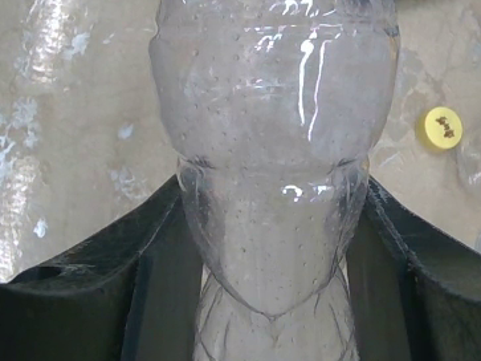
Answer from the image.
In the camera view, does sliding the yellow cap near (439, 126) away from the bottle near (274, 45) mean moving it right or left?
Answer:
Right
Suppose one were moved onto the camera's line of sight to the other, both keeping their distances. Which of the bottle near (274, 45) or the yellow cap near (439, 126) would do the blocking?
Answer:
The bottle
Is this statement false or true: the bottle near (274, 45) is not to the left of the yellow cap near (439, 126)?
Answer:
False
